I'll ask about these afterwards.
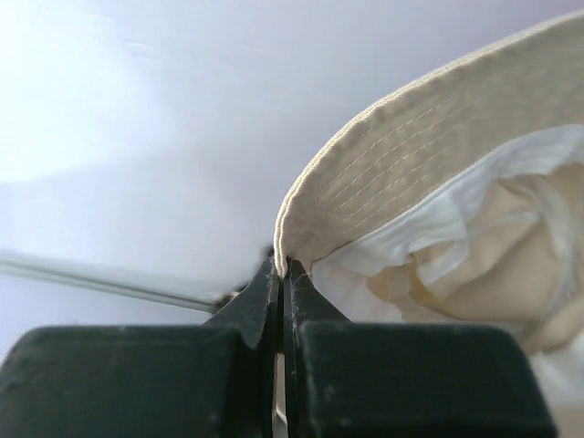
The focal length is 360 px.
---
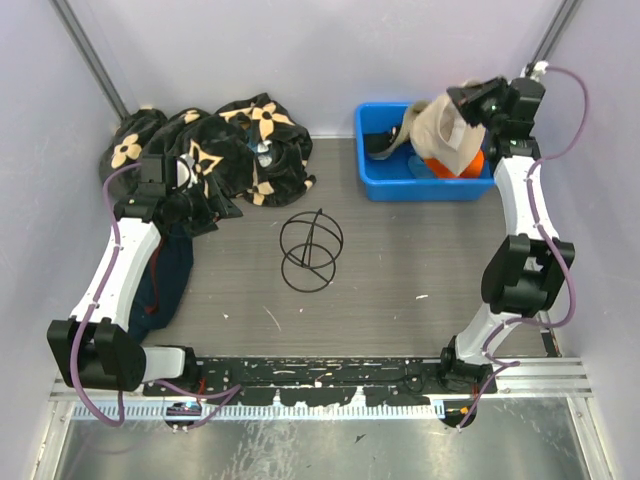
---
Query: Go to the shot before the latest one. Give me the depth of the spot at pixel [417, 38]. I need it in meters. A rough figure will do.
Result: Around 0.29 metres
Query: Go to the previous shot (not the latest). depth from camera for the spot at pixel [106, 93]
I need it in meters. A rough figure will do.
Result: Around 0.38 metres
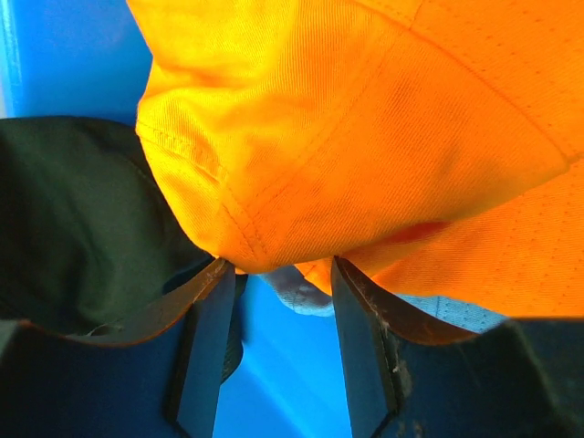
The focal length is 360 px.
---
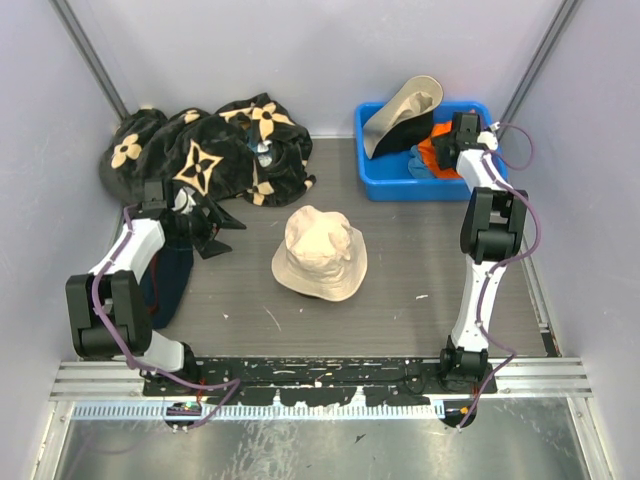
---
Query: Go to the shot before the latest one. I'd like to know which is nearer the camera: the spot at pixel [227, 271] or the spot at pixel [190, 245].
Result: The spot at pixel [227, 271]
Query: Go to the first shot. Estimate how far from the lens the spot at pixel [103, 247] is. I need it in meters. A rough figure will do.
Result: Around 0.76 metres
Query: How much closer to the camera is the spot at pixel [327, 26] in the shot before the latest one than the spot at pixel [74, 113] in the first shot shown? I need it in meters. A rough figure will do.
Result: 0.30 metres
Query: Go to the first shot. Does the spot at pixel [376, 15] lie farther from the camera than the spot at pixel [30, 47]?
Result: No
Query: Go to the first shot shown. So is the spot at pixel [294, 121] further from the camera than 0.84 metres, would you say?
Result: No
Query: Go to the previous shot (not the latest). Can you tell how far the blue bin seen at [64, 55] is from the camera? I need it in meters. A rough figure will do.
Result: Around 0.16 metres
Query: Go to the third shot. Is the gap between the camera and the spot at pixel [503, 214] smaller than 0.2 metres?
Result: Yes
